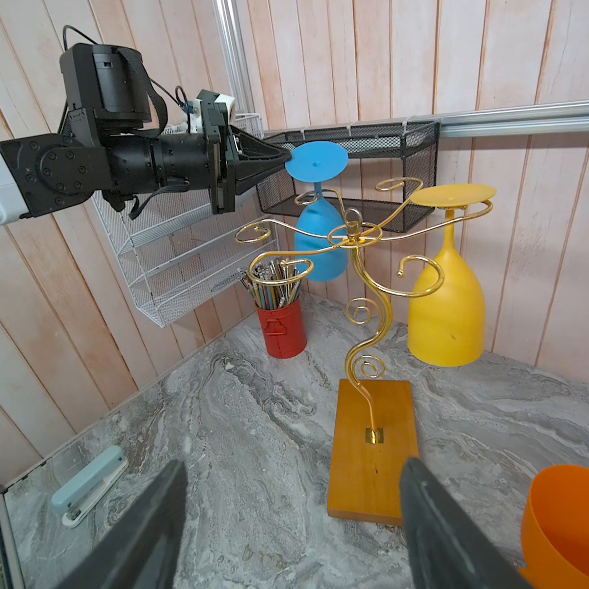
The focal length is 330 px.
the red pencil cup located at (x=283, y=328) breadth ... 8.4cm.
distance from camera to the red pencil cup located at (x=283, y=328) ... 65.8cm.
